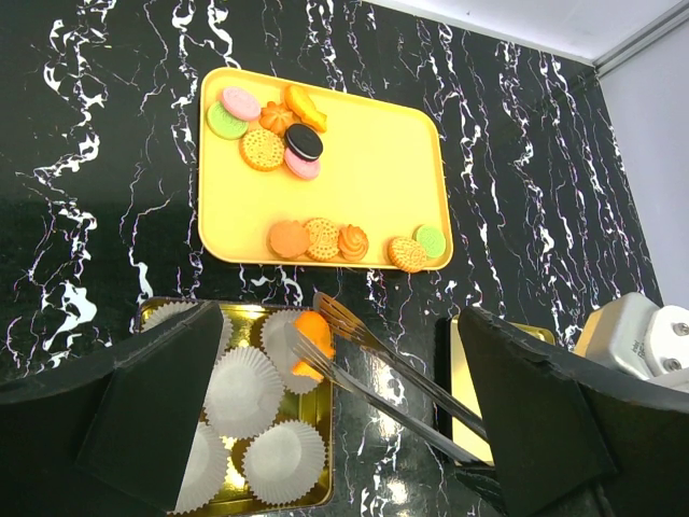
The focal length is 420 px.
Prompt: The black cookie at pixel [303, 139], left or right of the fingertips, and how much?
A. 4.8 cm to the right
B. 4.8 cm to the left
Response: B

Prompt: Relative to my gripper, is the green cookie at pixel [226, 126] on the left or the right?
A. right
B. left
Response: B

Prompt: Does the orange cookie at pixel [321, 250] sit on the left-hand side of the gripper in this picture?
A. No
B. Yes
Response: B

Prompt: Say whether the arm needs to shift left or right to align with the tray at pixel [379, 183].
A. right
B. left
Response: A

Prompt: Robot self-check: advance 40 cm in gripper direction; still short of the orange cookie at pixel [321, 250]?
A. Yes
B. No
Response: B

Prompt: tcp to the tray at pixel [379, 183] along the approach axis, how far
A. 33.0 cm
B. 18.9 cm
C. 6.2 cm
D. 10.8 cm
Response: A

